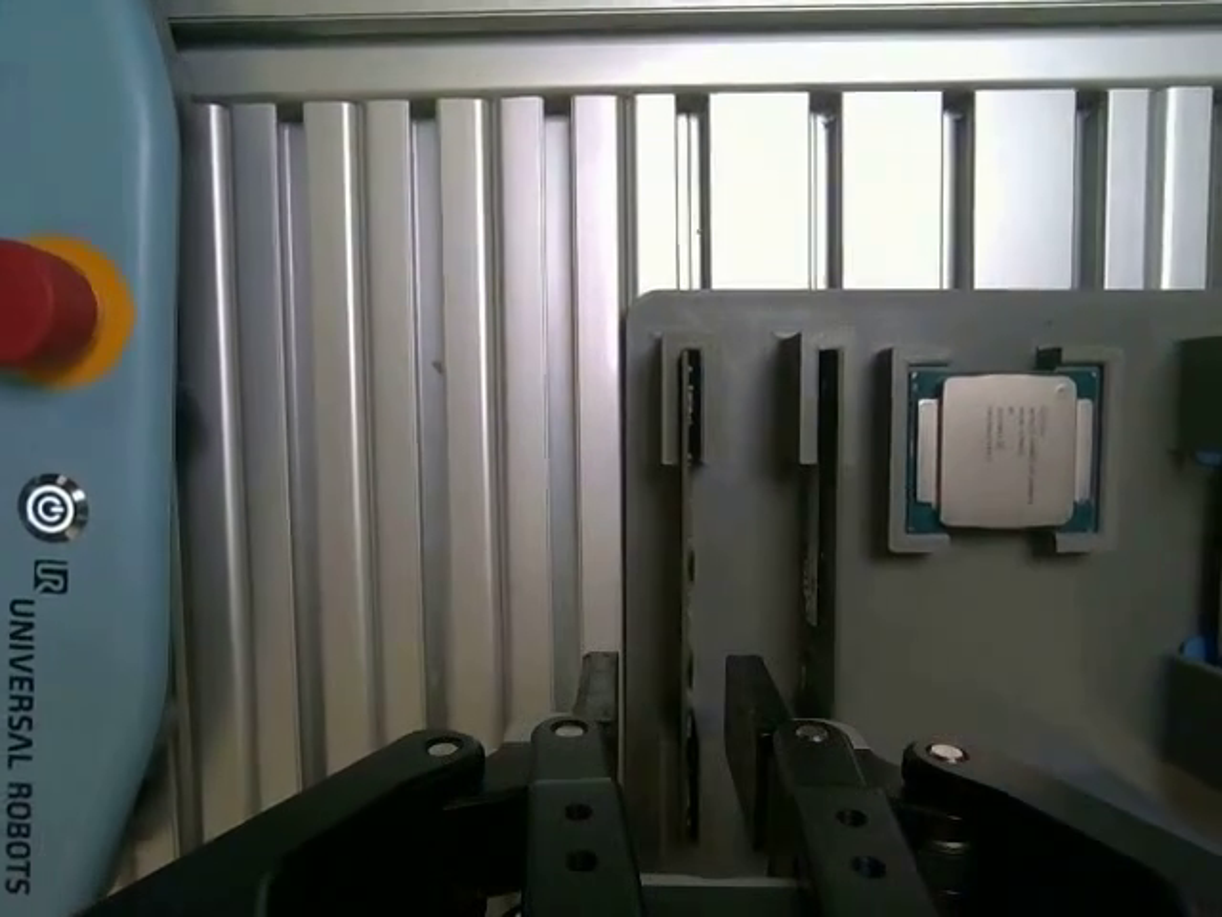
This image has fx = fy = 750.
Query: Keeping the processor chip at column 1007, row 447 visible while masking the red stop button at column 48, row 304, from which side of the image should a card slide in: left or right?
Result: Left
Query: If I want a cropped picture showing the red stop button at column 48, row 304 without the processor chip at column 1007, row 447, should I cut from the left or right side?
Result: Right
